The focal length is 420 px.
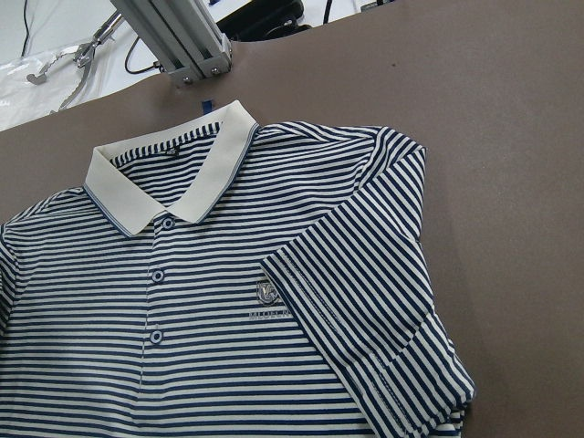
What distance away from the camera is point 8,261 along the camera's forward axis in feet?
1.387

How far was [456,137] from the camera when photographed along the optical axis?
1.095ft

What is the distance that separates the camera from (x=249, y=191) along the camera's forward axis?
1.220 feet

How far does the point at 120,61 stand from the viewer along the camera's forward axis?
0.685 metres

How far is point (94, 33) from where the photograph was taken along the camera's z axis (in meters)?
0.742

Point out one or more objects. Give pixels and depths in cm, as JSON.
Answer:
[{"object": "logo", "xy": [267, 292], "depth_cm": 32.8}]

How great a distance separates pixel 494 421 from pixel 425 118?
22.6cm

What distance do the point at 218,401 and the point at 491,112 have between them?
0.991 ft

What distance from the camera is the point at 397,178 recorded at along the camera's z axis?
32.0 cm

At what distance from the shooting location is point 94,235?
1.343 ft

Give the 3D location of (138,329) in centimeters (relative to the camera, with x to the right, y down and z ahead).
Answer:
(-12.8, 9.3, 35.0)

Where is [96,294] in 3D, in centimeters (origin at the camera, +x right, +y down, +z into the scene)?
(-17.8, 6.9, 38.1)

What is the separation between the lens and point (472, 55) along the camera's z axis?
1.174 ft

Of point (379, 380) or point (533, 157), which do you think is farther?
point (533, 157)

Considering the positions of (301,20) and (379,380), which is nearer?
(379,380)

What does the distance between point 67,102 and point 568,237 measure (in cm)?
69.0

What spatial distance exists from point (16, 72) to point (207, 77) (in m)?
0.535

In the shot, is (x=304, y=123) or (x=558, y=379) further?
(x=304, y=123)
